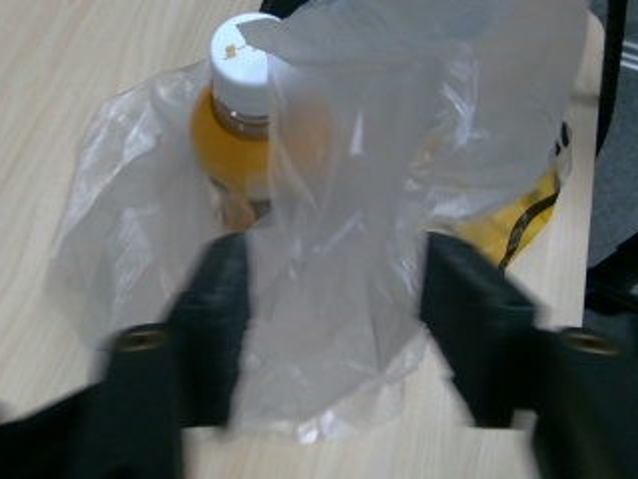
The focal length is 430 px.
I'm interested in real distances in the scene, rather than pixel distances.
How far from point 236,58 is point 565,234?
0.272 meters

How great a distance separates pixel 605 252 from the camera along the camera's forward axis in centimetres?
101.6

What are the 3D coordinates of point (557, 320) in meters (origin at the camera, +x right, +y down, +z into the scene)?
(0.157, 0.053, 0.292)

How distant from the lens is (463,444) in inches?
10.37

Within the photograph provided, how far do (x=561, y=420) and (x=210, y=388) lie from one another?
54mm

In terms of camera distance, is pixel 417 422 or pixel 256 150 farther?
pixel 417 422

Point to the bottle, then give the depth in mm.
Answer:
(240, 120), 152 mm

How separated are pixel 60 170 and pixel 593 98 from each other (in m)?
0.409

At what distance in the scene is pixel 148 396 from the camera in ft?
0.181

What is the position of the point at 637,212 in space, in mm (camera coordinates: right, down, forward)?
(754, -64, 1057)

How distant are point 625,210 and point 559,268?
0.942 meters

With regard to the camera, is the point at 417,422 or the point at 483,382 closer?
the point at 483,382

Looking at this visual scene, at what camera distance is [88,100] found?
0.313m

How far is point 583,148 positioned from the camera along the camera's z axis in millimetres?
337

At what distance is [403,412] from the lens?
0.872ft

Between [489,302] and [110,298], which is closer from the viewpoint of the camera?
[489,302]

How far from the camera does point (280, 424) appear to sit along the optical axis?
0.836 ft

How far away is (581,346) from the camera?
67mm

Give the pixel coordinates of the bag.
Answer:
(325, 338)
